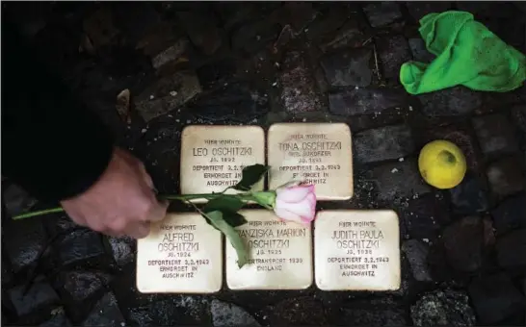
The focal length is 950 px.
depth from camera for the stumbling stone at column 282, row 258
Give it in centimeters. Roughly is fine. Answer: 108 cm.
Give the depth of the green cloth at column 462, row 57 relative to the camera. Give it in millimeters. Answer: 1089 mm.
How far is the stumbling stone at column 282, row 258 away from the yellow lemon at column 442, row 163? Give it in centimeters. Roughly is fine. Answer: 21 cm.
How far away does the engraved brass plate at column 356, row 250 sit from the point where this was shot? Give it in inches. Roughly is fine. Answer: 43 in.
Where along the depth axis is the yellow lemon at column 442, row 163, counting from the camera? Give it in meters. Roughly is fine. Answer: 1.05 m.
